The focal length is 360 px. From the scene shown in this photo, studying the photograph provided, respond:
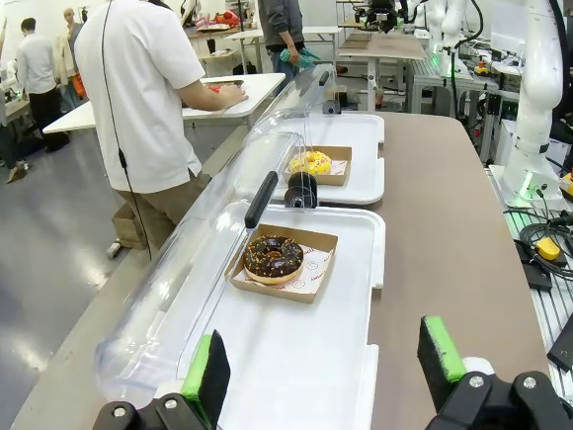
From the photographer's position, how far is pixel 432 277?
0.522 m

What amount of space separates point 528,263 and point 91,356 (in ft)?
5.623

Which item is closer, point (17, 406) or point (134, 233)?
point (17, 406)

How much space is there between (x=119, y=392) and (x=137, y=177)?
0.834m

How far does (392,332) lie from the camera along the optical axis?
0.448 meters

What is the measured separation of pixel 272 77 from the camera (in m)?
1.591

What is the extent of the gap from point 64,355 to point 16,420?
16.95 inches

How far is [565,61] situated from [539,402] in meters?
0.984

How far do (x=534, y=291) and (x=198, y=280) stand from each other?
709 millimetres

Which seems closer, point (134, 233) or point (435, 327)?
point (435, 327)

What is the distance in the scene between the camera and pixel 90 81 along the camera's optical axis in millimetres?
872

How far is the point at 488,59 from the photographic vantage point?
220.6cm

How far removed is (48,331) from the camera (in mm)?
1536

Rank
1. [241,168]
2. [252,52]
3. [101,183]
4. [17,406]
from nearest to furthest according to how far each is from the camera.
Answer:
[241,168] → [17,406] → [101,183] → [252,52]

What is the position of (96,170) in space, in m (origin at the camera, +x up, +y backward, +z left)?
(0.431, -3.041, 1.792)

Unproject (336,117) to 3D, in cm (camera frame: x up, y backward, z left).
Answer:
(28.8, -102.2, -14.6)

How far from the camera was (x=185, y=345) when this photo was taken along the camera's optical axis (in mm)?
256

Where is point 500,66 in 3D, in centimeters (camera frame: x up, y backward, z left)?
(103.4, -201.4, -146.6)

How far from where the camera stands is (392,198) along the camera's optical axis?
699 mm

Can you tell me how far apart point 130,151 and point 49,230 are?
193.0 centimetres

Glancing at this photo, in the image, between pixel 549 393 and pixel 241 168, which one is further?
pixel 241 168

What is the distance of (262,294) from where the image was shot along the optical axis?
51.3 cm

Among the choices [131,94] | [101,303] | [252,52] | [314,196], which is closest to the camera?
[314,196]
